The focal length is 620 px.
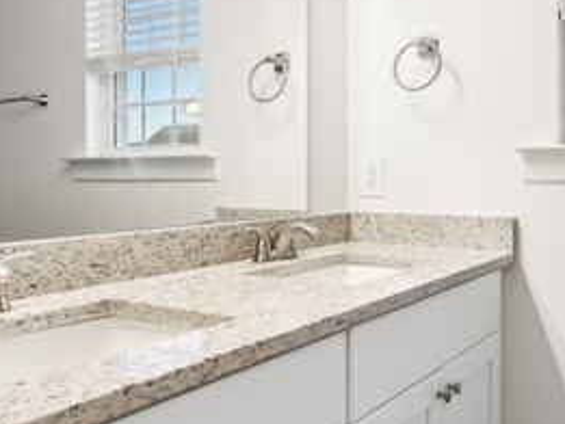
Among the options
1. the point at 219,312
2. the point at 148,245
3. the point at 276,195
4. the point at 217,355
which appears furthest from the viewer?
the point at 276,195

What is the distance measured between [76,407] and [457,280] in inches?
37.0

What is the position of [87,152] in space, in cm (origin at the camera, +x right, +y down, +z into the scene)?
(-39, -13, 139)

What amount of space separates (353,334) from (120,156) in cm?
69

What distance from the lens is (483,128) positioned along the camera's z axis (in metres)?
1.70

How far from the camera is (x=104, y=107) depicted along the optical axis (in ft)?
4.67

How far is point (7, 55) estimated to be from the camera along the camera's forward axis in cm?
126

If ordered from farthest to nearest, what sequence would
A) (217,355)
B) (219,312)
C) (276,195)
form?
1. (276,195)
2. (219,312)
3. (217,355)

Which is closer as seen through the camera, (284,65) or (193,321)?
(193,321)

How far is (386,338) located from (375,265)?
1.86ft

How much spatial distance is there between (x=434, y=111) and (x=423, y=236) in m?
0.38

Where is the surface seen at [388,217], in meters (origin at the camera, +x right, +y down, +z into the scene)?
(0.34, 0.02, 1.90)

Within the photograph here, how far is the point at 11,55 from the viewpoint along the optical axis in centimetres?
127

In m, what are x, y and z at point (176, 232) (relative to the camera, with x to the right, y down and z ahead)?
(-0.23, 0.05, 1.51)

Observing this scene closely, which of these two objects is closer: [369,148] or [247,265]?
[247,265]

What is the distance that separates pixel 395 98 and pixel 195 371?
1308mm

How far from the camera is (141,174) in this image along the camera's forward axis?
1.49m

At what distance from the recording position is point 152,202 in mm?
1505

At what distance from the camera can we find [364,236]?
196 cm

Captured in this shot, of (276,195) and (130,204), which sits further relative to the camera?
(276,195)

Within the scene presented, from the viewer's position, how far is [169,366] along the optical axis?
2.55 feet

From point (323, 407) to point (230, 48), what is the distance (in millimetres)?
998

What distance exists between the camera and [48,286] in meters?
1.26
